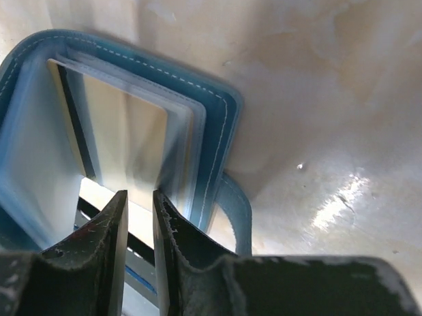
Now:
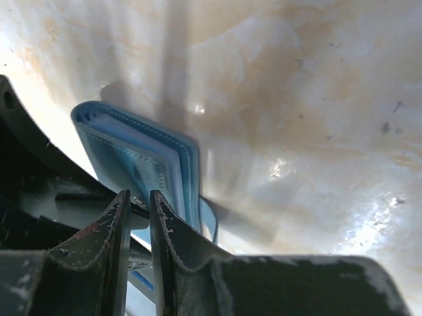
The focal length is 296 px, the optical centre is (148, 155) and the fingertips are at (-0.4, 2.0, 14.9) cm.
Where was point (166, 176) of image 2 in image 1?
[182, 145]
